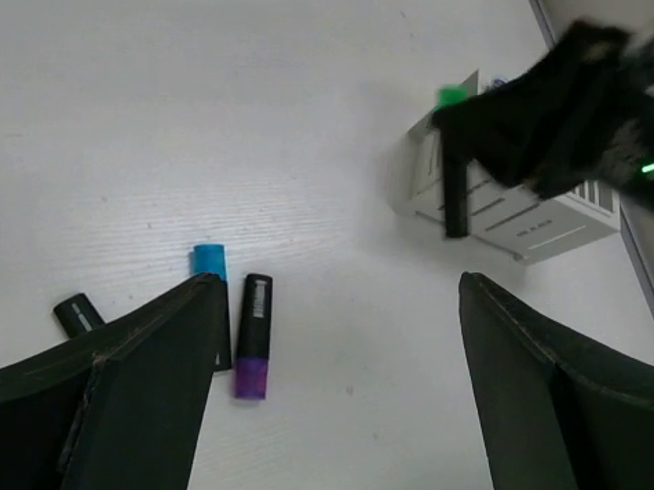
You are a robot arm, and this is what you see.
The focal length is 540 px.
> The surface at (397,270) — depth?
546 mm
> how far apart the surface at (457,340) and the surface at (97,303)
340 mm
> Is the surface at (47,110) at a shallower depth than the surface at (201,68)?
yes
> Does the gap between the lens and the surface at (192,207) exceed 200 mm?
yes
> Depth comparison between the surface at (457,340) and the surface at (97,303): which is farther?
the surface at (457,340)
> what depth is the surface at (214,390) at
440 mm
